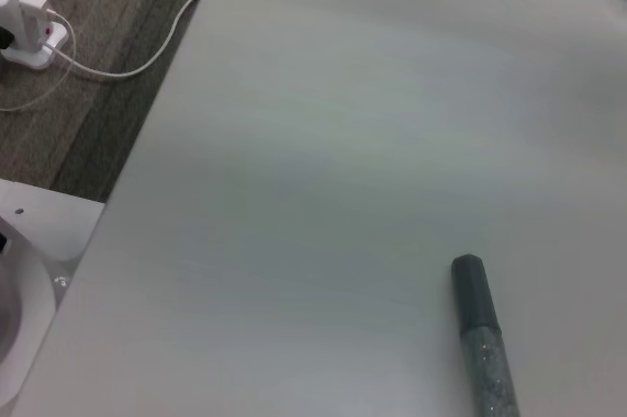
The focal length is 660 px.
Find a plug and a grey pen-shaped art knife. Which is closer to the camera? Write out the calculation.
Plug: at (24, 18), depth ≈ 107.2 cm
Grey pen-shaped art knife: at (485, 369), depth ≈ 22.7 cm
Depths: 22.7 < 107.2
Closer: grey pen-shaped art knife
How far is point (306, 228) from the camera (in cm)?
26.1
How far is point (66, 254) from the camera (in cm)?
77.9
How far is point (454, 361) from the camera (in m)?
0.239
